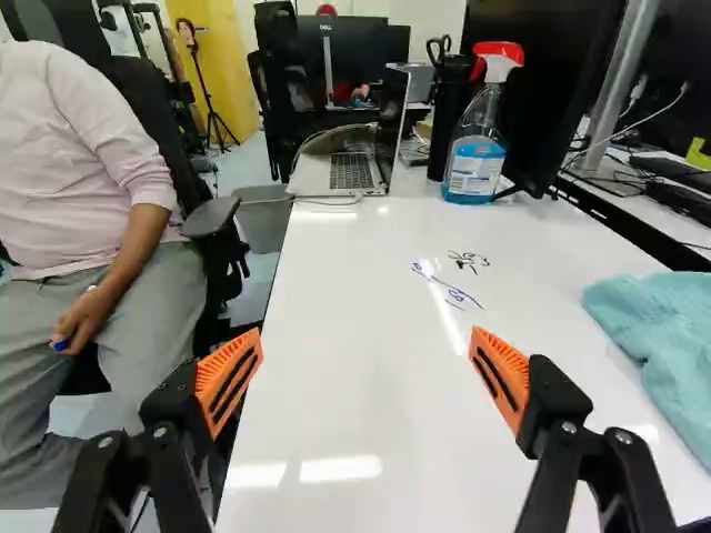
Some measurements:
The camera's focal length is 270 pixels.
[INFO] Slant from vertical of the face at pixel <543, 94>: 1 deg
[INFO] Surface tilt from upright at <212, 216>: 85 deg
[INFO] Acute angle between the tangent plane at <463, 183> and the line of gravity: 2 deg
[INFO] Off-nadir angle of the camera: 54 deg
